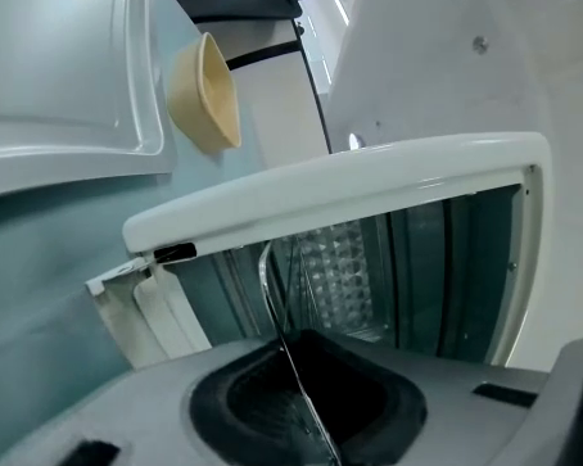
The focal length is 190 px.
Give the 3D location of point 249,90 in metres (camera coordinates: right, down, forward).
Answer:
(-0.152, -0.507, 0.592)

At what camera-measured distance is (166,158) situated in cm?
13.7

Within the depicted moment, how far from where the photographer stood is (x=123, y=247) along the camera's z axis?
101 mm

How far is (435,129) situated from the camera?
106.87 inches

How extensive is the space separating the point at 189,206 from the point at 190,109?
16.1 cm

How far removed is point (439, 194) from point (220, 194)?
0.101 meters

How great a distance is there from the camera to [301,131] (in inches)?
24.41

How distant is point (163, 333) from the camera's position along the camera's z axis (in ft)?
0.289

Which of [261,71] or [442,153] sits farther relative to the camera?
[261,71]

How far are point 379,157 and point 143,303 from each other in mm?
129

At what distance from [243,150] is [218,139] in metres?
0.235

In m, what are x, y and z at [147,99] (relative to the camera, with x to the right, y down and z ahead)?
(-0.122, -0.111, 0.122)

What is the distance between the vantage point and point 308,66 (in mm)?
564

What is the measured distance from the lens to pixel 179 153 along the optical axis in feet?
0.603

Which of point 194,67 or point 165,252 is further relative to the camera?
point 194,67

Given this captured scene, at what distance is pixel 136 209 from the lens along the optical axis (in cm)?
12.0

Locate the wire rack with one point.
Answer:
(265, 268)

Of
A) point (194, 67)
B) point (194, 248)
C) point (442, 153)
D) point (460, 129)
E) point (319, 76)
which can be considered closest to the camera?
point (442, 153)
